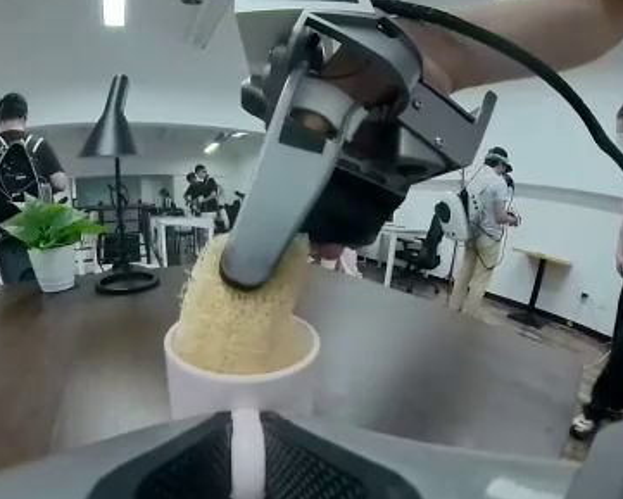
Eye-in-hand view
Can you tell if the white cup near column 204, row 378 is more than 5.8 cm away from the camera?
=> yes
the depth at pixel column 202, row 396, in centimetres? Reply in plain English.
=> 9.4 cm.
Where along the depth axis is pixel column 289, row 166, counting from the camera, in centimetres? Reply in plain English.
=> Approximately 10.9 cm.
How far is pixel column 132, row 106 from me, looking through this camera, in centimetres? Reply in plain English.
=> Maybe 260.1 cm.
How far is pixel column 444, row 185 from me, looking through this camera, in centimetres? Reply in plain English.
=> The camera is 360.8 cm from pixel column 444, row 185.
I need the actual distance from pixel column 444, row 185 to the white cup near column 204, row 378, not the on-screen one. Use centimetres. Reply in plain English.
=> Estimated: 409.9 cm.
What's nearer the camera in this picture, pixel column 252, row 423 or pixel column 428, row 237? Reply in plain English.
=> Closer: pixel column 252, row 423
